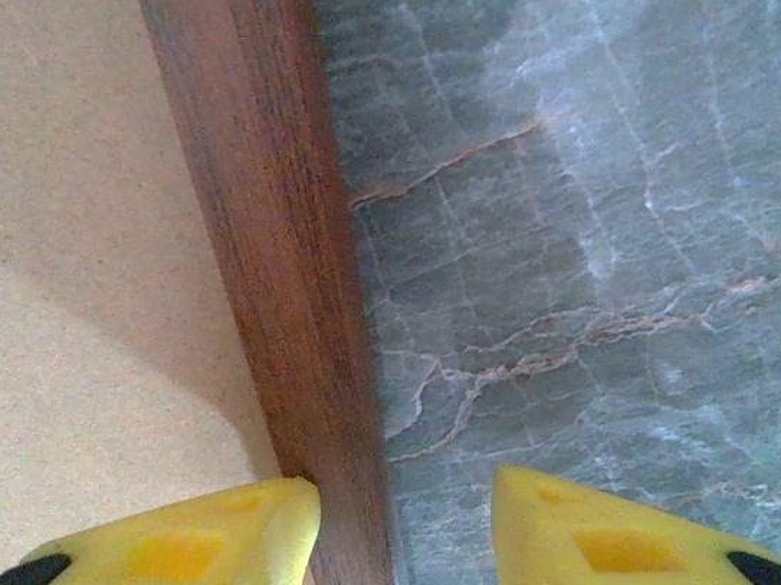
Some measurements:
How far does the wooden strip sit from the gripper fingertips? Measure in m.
0.076
